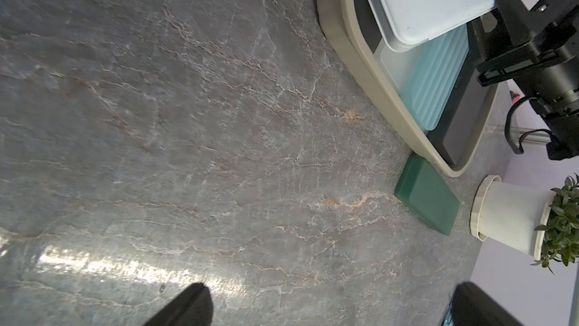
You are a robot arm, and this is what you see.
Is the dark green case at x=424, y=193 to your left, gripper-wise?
Nope.

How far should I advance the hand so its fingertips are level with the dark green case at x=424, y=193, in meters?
Close to 0.268 m.

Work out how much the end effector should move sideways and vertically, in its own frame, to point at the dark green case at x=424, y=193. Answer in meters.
It's 0.153 m to the right and 0.148 m down in the gripper's frame.

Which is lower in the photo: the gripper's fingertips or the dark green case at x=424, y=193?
The gripper's fingertips are lower in the photo.

